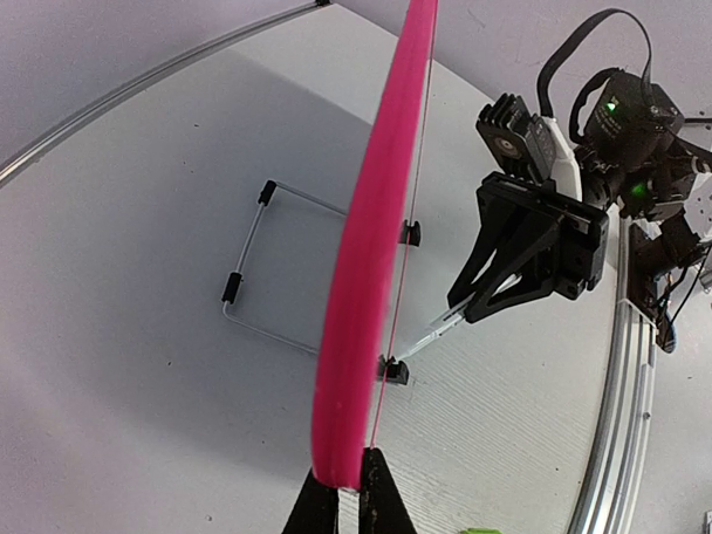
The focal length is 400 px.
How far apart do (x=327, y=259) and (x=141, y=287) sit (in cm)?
18.1

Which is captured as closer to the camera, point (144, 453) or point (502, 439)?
point (144, 453)

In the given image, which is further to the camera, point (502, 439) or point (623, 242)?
point (623, 242)

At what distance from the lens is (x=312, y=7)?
0.677 metres

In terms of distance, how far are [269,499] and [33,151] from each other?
0.435 meters

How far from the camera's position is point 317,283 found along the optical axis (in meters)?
0.378

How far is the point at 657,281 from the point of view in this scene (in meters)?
0.558

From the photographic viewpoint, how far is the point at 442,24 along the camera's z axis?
0.651 meters

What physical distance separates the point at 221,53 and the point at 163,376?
1.504 ft

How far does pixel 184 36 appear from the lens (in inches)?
18.52

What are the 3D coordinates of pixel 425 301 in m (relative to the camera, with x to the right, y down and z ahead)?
(0.072, 0.036, 0.407)

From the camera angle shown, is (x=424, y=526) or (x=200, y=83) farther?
(x=200, y=83)

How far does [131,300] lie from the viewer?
30.9cm

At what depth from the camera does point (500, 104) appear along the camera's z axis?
0.199 metres

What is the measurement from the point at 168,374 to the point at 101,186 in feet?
0.685

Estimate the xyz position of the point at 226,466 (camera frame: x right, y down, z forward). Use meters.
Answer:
(-0.100, 0.156, 0.273)

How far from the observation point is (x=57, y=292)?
0.286 metres
